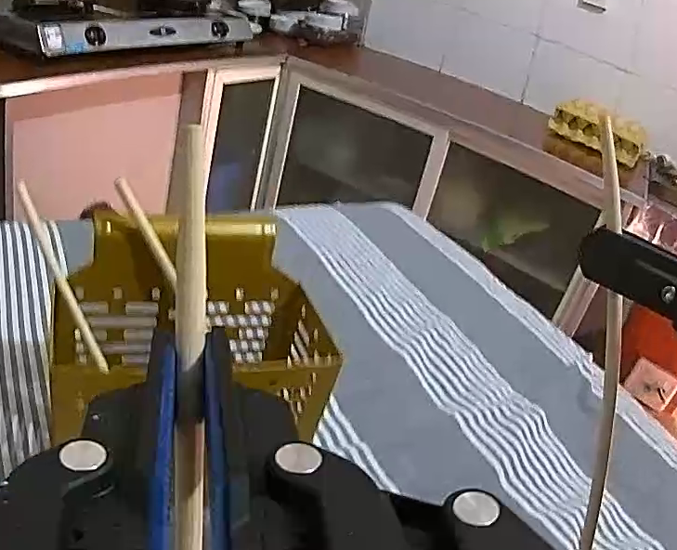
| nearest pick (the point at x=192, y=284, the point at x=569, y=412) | the point at x=192, y=284 |
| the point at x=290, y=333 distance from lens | 36.4 centimeters |
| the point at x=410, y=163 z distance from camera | 159.4 centimeters |
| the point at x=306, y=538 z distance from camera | 7.5 centimeters |
